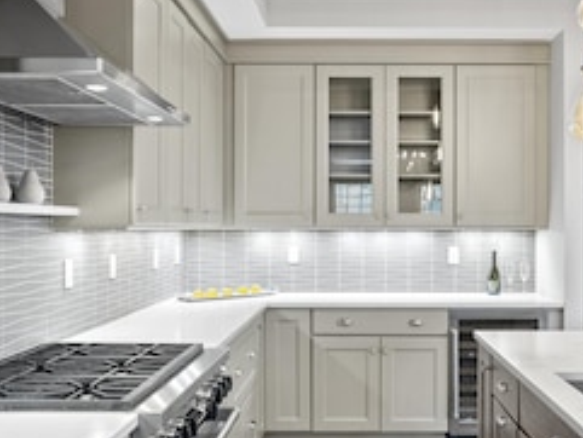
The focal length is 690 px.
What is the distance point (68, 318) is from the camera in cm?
298

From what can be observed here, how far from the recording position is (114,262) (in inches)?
139

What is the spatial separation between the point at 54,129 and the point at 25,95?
27.2 inches

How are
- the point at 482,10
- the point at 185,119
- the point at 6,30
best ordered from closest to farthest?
the point at 6,30, the point at 185,119, the point at 482,10

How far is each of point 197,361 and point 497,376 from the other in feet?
3.80

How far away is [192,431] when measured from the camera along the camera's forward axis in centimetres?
214

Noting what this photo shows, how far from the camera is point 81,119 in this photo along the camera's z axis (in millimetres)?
2710

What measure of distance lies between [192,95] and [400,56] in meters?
1.49

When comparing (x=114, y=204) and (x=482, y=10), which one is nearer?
(x=114, y=204)

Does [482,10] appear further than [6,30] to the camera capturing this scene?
Yes

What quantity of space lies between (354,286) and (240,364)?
5.11 feet

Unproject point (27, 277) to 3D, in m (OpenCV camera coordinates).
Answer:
(-0.96, 0.22, 2.67)

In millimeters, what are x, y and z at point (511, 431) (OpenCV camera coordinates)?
(801, 770, 2382)

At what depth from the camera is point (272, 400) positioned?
4243 millimetres

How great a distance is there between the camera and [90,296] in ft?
10.6

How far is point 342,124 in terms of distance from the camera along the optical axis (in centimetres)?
460

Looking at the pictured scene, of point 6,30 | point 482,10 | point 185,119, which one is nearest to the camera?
point 6,30

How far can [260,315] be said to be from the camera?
4089 millimetres

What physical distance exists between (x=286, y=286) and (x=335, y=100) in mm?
1328

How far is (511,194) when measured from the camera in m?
4.38

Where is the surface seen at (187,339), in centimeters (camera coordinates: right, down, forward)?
(-41, 50, 287)

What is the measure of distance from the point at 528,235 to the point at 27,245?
10.7 feet

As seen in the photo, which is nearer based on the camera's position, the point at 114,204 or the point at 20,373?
the point at 20,373
